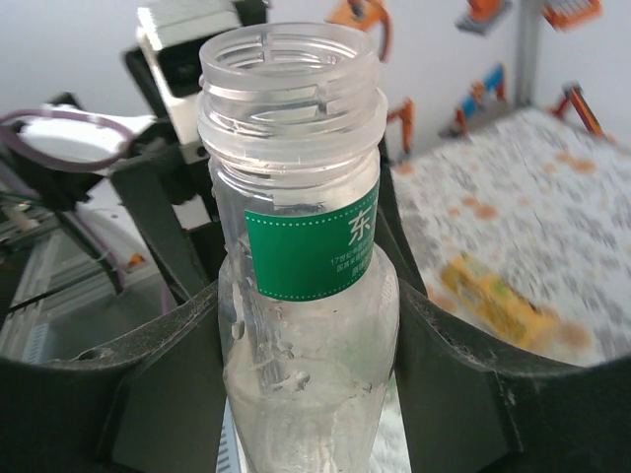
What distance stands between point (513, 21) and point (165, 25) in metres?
0.882

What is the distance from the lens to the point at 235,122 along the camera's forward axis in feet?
0.273

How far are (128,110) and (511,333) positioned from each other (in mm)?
708

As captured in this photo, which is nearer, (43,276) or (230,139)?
(230,139)

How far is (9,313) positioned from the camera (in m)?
0.901

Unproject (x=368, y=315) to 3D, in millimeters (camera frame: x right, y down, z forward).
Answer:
(15, 23, 112)

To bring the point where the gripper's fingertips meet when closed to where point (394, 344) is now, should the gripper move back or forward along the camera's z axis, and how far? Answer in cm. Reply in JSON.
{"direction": "back", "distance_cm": 2.5}

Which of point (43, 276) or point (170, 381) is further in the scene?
point (43, 276)

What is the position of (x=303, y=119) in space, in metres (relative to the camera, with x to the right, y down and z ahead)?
(-0.003, -0.024, 0.081)

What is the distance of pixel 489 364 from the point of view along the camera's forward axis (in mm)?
69

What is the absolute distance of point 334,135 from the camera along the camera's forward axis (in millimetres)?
84

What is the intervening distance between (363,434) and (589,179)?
0.745 m

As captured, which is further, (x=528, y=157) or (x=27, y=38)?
(x=528, y=157)

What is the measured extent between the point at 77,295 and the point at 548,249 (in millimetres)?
956

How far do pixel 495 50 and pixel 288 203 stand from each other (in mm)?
938

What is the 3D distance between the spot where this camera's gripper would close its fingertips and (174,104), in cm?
12.2

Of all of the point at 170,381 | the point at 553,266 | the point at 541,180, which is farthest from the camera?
the point at 541,180

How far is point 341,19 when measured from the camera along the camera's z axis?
702mm

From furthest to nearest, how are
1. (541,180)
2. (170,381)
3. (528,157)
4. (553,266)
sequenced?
(528,157)
(541,180)
(553,266)
(170,381)

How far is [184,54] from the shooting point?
0.169 m

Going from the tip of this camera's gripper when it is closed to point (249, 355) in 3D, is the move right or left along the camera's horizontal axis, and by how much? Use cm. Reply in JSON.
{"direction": "left", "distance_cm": 1.8}

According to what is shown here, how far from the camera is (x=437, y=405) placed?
9.2cm

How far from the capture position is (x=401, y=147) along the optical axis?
0.925 metres

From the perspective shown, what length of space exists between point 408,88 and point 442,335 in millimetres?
835

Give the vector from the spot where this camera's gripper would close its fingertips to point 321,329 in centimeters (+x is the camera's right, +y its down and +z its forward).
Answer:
(0.3, 0.7, -4.2)

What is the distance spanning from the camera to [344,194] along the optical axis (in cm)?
9.1

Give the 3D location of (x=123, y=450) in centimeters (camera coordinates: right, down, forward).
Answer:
(-3.4, 3.8, 6.8)
